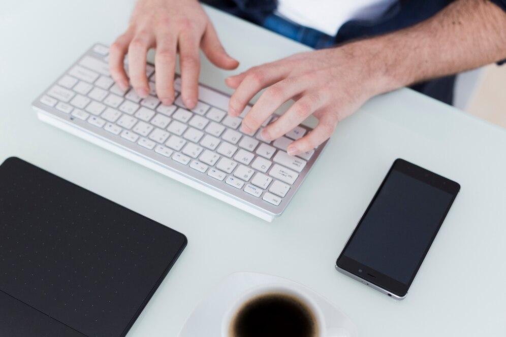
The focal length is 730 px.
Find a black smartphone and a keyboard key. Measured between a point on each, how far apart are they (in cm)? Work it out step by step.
Black smartphone: pixel (397, 229), depth ~ 69.5 cm
Keyboard key: pixel (283, 174), depth ~ 72.3 cm
Offset in the image plane ~ 11.9 cm
Depth offset = 72.3 - 69.5 = 2.8 cm
Distance = sqrt(offset in the image plane**2 + depth offset**2) = sqrt(11.9**2 + 2.8**2) = 12.2 cm
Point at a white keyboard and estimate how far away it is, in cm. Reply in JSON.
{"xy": [177, 137], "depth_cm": 74.9}
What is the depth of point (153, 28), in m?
0.84
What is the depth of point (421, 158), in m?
0.76
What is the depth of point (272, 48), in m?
0.86
